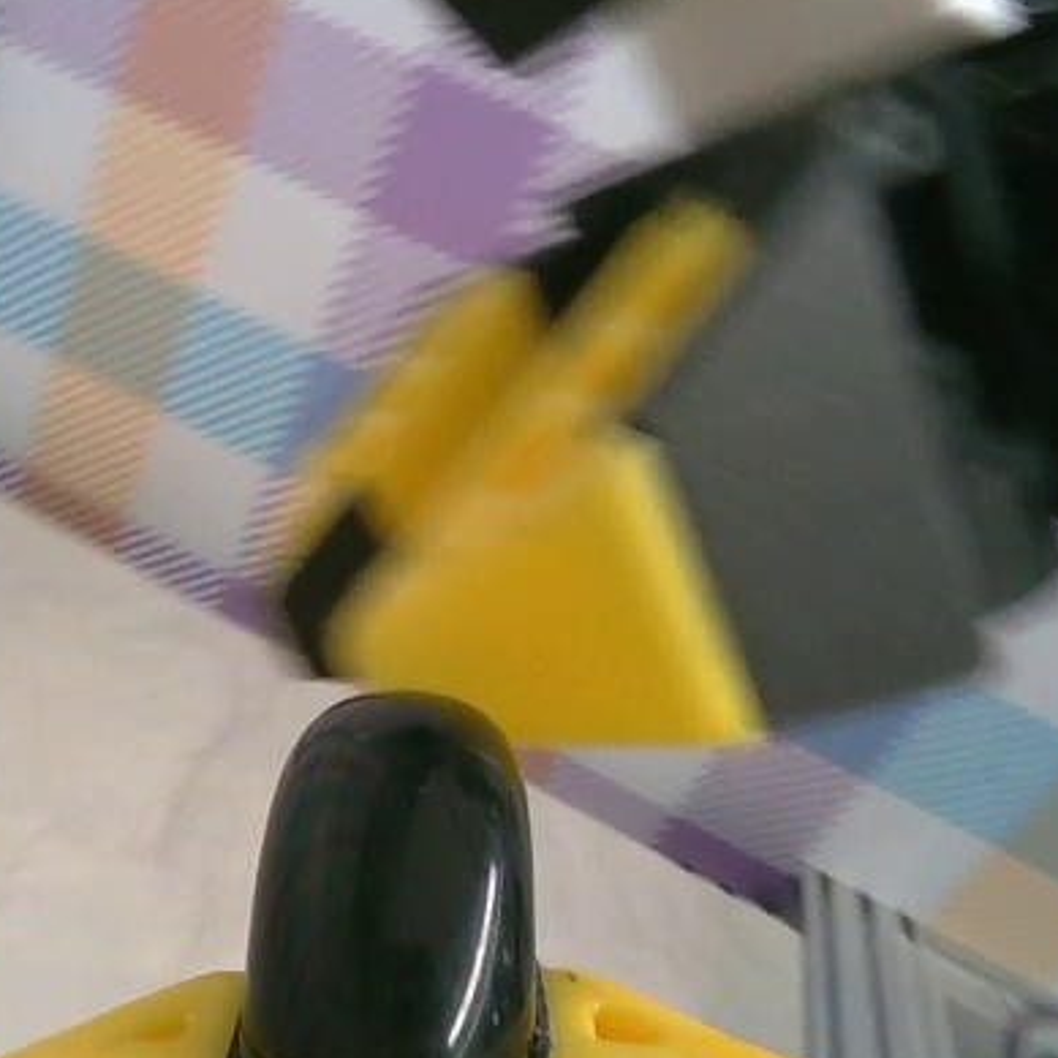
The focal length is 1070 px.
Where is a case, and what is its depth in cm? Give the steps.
Pixel: (384, 988)
Edge pixels: (246, 990), (545, 990)
Apparent size = 545 - 246 = 299 px
Actual size ~ 2.0 cm
Distance = focal length * actual size / apparent size = 1070 * 2.0 / 299 = 7.2 cm
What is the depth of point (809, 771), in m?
0.689
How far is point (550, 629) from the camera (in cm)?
10.6
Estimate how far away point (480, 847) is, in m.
0.071
